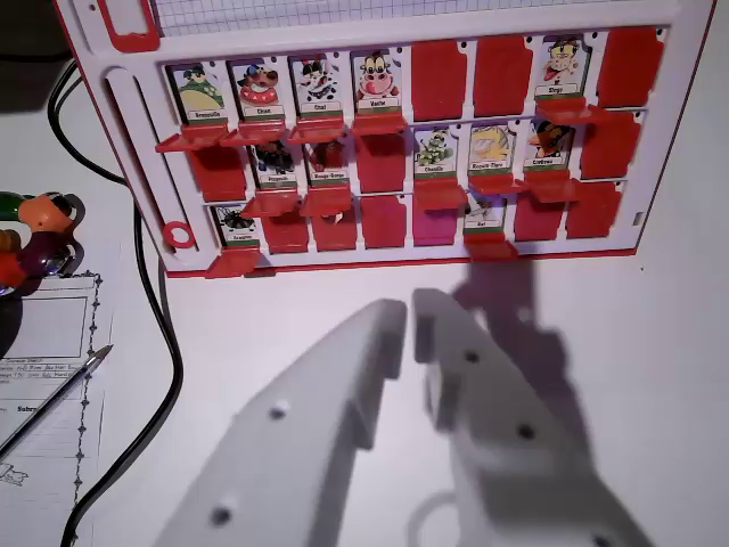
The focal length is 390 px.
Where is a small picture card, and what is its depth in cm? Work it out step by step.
Position in the image: (196, 90)
Opposite edges: (176, 99), (220, 88)
Size in pixels = √((220 − 176)² + (99 − 88)²) = 45 px
Physical size ≈ 2.6 cm
Distance = focal length × physical size / size in pixels = 390 × 2.6 / 45 = 22.5 cm
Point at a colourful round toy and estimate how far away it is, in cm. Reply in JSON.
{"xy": [49, 213], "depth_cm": 27.3}
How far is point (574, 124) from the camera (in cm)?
21.1
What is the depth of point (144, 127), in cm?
21.4
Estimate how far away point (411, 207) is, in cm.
23.9
